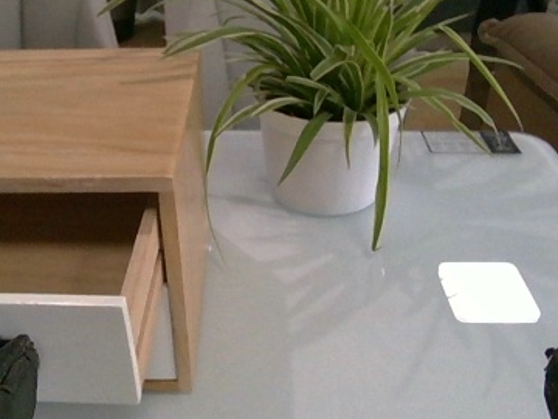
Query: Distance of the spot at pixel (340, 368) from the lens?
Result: It's about 21.5 inches away.
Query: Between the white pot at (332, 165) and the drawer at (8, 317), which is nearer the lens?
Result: That's the drawer.
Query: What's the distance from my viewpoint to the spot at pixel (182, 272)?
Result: Estimated at 17.3 inches.
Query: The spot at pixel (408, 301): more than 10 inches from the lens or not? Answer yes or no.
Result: yes
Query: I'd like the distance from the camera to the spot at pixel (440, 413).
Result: It's 20.0 inches away.
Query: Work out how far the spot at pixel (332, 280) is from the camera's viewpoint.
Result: It's roughly 25.7 inches from the lens.
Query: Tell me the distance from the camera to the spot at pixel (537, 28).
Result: 62.3 inches, roughly.
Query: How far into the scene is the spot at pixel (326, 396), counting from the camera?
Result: 20.4 inches or so.
